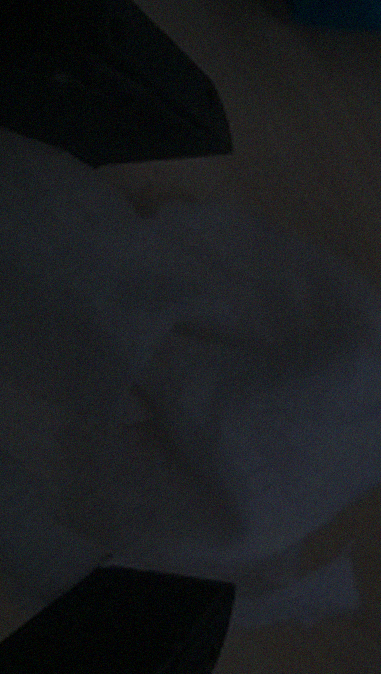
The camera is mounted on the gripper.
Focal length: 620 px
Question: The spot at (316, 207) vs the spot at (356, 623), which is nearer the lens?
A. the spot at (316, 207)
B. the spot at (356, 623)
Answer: A

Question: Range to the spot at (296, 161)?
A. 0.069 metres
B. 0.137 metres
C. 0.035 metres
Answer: B

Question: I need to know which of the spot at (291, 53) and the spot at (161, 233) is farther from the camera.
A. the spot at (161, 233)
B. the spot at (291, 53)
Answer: B

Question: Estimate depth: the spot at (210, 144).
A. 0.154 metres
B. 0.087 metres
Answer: B

